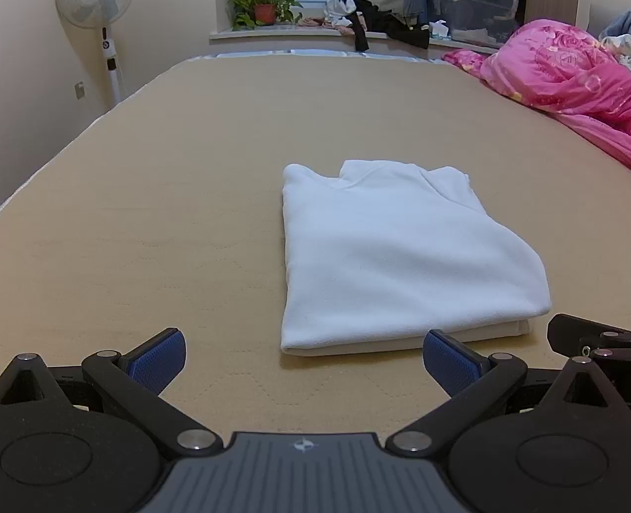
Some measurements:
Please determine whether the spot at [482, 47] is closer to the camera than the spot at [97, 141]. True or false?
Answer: False
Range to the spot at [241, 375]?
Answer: 303 mm
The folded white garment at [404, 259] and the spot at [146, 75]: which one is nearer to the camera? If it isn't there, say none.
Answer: The folded white garment at [404, 259]
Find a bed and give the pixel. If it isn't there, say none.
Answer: [169, 190]
